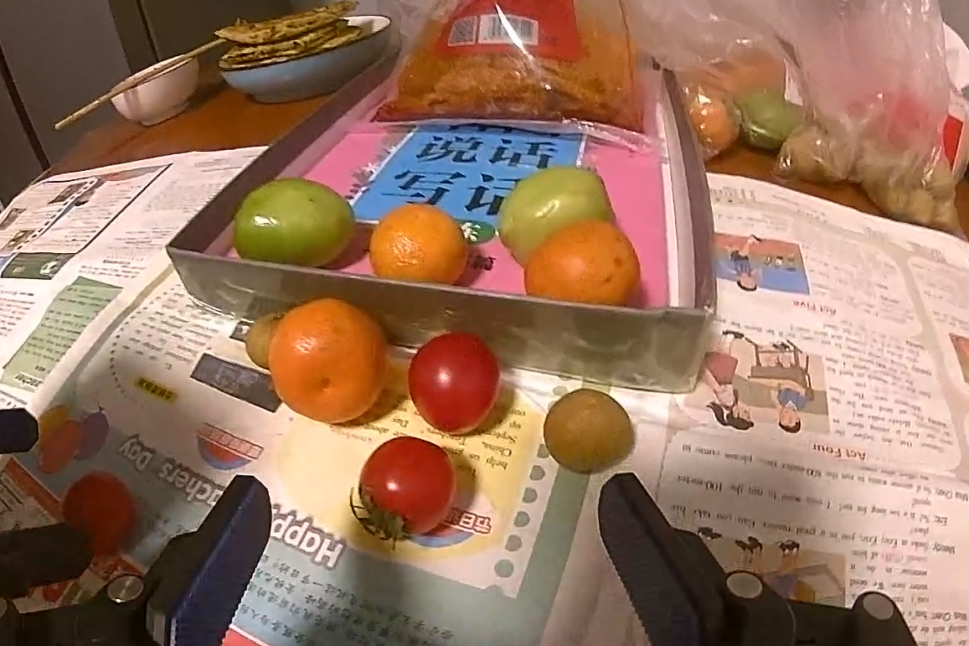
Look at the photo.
Tell me how wide the tomato at 455,371 is. In mm, please. 29 millimeters
Any idea how wide the brighter orange at 329,352 is in mm? 41 millimeters
Along the viewing direction, how far away is the newspaper at 869,431 in mm? 144 millimeters
What is the true 3D distance from the brighter orange at 329,352 to the newspaper at 869,431 in mm? 203 millimeters
Compute the depth of the tomato at 455,371 in camera coordinates. In mm, please. 158 millimeters
